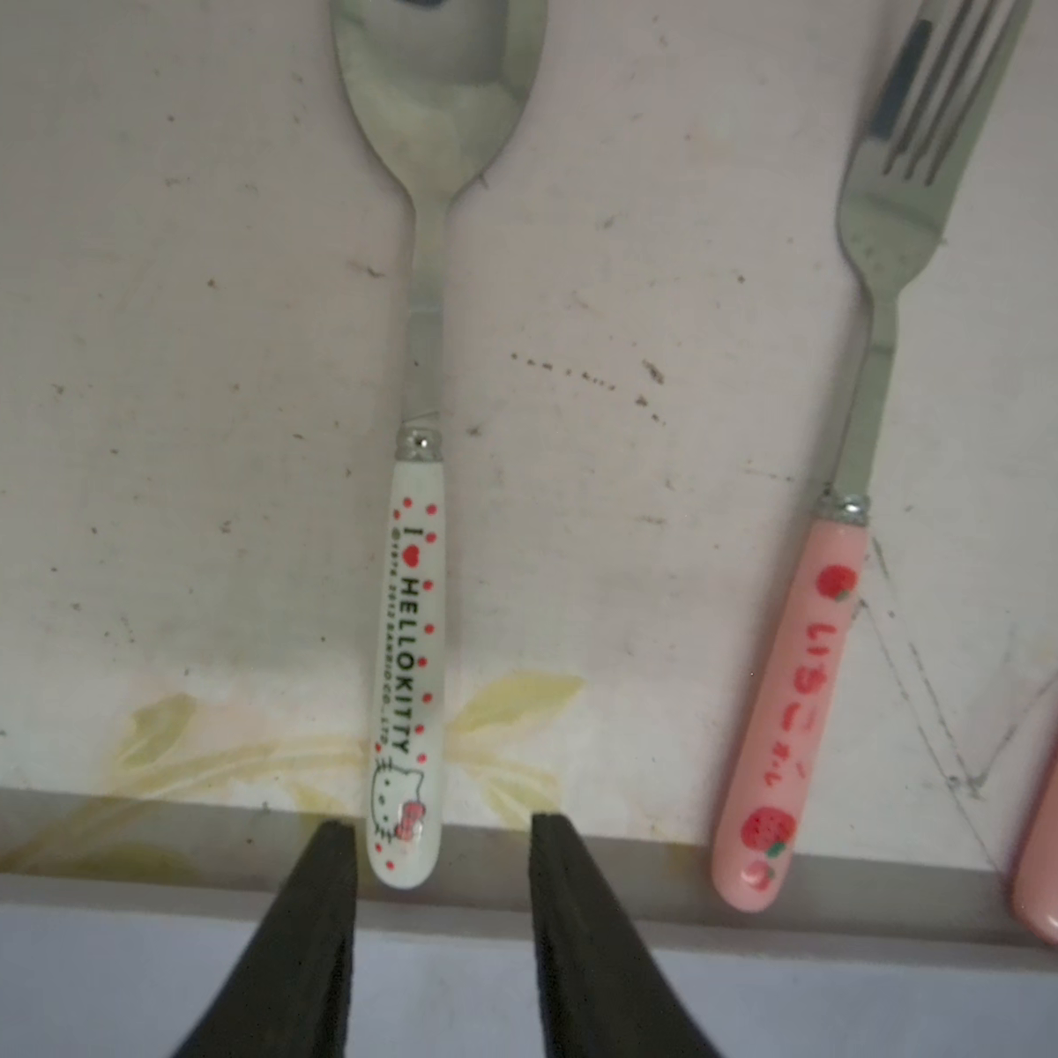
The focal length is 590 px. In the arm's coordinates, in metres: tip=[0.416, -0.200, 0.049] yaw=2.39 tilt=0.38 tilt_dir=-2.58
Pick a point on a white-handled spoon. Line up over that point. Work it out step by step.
White-handled spoon: pixel (410, 659)
Where the gripper would land: (433, 777)
Error right in the image ≈ -0.005 m
Error up in the image ≈ 0.023 m
Image right, in the arm's axes = (cos(yaw), sin(yaw)) = (cos(2.39), sin(2.39)) = (-0.731, 0.683)
Image up, in the arm's axes = (-sin(yaw), cos(yaw)) = (-0.683, -0.731)
Move = error right · image right + error up · image up = -0.005 · (-0.731, 0.683) + 0.023 · (-0.683, -0.731) = (-0.012, -0.020) m
Goal = tip + move = (0.416, -0.200) + (-0.012, -0.020) = (0.404, -0.220) m
Distance to move = √((-0.012)² + (-0.020)²) = 0.023 m
Lined up to begin with (within 0.02 m)? 0.023 ≥ 0.02, so no
